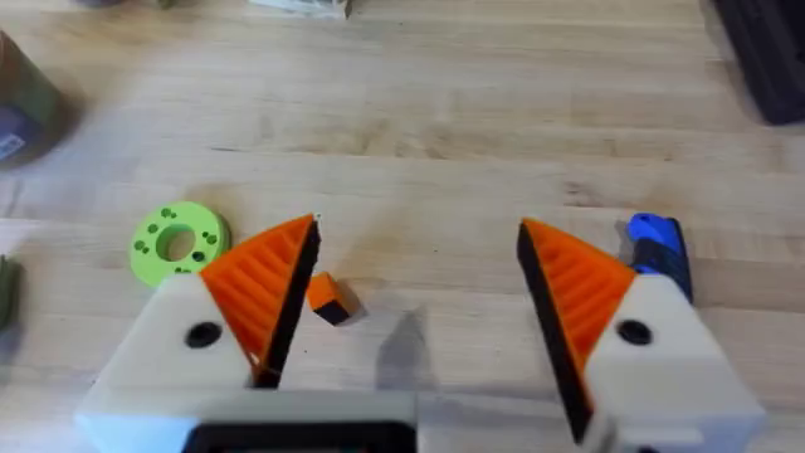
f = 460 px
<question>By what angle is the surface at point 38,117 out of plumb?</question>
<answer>Approx. 5 deg.</answer>
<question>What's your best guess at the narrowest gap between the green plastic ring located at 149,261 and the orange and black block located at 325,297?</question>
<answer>Approx. 10.8 centimetres.</answer>
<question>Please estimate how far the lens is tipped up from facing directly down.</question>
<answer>Approx. 20 deg.</answer>
